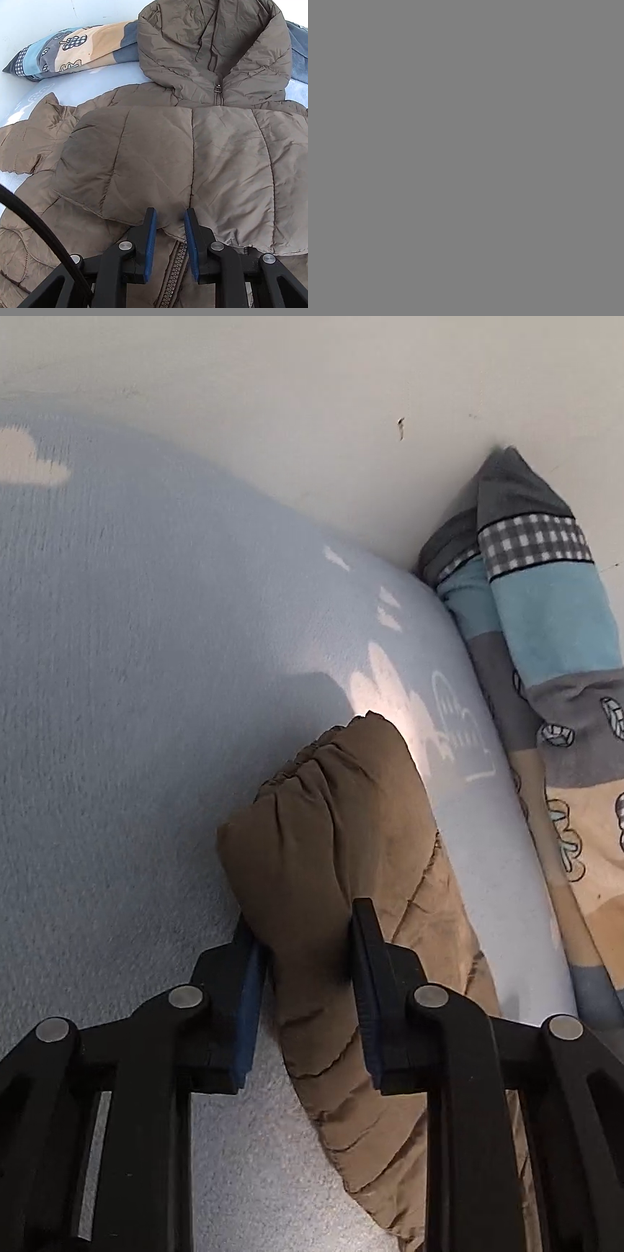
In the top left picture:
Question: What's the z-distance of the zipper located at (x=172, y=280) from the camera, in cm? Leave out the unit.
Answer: 9.9

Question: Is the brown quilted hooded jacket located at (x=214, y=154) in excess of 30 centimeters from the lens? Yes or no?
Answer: no

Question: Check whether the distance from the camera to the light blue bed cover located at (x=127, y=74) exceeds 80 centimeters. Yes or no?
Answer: no

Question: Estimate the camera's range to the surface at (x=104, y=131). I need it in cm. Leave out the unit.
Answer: 17.3

